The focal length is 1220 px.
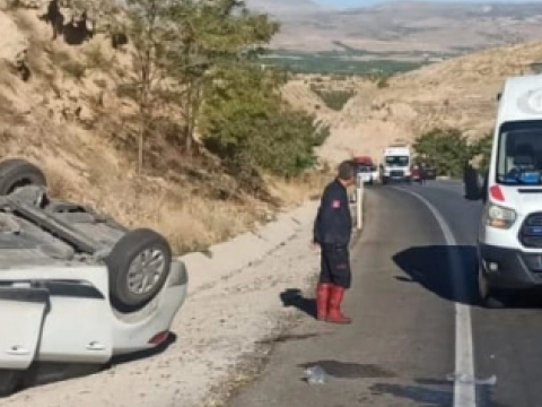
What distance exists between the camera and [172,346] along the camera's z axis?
11.8 m

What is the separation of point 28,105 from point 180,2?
403 cm

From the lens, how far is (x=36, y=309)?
354 inches

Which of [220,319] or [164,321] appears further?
[220,319]

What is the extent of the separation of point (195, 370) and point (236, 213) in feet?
53.0

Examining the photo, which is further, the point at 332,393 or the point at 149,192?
the point at 149,192

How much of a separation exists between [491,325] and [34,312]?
570 centimetres

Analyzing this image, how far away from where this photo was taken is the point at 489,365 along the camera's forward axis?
417 inches

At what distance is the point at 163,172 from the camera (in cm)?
2712

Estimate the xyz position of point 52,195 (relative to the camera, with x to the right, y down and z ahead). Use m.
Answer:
(-3.44, -0.13, 19.27)

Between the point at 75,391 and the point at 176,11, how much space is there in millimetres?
17233

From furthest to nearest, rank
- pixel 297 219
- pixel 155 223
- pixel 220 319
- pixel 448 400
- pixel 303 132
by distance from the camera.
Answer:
pixel 303 132 > pixel 297 219 > pixel 155 223 > pixel 220 319 > pixel 448 400

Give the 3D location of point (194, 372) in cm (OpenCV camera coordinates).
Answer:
(-65, 143, 1032)

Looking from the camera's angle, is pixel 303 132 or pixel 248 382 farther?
pixel 303 132

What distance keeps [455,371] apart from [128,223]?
34.3 ft

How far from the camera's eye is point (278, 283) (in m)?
17.3

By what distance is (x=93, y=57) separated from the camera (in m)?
29.4

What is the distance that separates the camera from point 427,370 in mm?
10445

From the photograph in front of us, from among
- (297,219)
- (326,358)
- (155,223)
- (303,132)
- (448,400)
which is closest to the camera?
(448,400)

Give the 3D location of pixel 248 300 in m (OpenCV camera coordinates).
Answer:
(-0.28, 1.22, 15.36)

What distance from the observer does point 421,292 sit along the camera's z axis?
16.0 meters

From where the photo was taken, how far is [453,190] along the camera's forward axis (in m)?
55.1

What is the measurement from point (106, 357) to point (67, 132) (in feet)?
49.5
